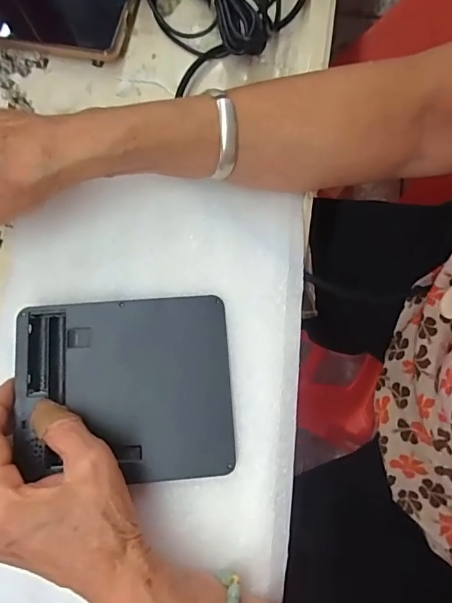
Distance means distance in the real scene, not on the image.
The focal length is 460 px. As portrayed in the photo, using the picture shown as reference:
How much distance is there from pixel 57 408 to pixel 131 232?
4.73 inches

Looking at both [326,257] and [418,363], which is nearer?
[418,363]

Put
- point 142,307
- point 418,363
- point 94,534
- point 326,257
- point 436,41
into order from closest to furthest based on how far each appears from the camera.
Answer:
point 94,534, point 142,307, point 418,363, point 326,257, point 436,41

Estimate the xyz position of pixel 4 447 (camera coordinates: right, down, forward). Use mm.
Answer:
(-122, 79, 261)

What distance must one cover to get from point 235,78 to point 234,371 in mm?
220

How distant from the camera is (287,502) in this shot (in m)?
0.298

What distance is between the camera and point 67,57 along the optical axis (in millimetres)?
339

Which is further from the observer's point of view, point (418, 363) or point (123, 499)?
point (418, 363)

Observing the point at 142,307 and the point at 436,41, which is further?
the point at 436,41

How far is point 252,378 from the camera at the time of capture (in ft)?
1.026

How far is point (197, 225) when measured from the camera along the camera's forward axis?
0.312 metres

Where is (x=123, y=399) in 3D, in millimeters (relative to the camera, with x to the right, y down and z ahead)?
(-66, 62, 302)

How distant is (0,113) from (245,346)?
207 millimetres

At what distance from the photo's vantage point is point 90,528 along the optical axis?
0.244 meters

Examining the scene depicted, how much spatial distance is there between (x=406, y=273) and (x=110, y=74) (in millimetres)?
364

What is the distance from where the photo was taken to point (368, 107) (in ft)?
0.892

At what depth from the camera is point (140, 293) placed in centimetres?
31.4

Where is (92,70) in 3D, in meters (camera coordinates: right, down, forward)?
(-0.104, -0.179, 0.341)

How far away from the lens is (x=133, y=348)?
12.05 inches

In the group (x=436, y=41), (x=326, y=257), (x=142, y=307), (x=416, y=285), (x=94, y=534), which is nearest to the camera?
(x=94, y=534)

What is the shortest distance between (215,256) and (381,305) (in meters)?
0.281

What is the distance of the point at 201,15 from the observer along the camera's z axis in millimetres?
345

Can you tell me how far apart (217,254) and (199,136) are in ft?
0.263
